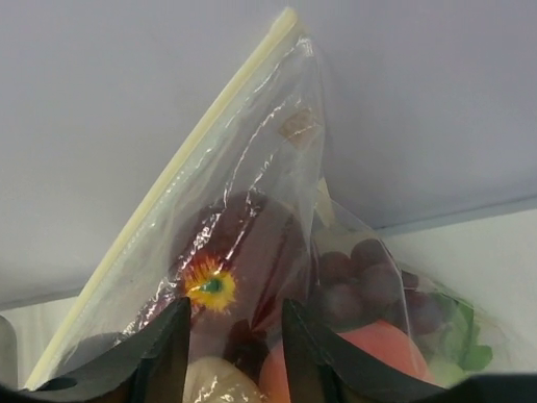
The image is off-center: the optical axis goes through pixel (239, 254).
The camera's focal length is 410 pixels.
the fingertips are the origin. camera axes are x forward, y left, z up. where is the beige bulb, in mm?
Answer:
(15, 6, -40)
